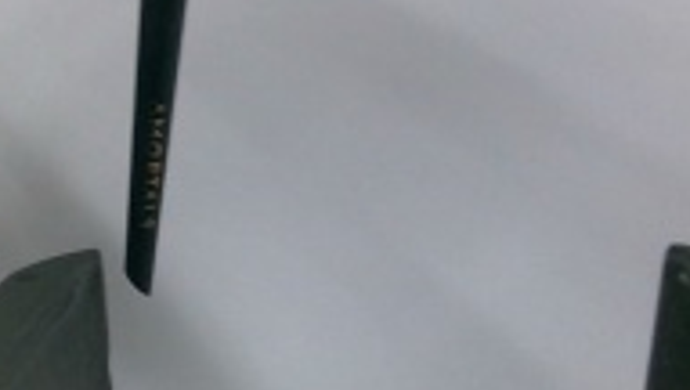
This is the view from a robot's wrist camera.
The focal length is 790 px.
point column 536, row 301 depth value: 21.2 cm
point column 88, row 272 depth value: 9.0 cm
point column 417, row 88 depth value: 27.2 cm
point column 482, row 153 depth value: 25.0 cm
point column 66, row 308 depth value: 8.3 cm
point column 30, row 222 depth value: 25.9 cm
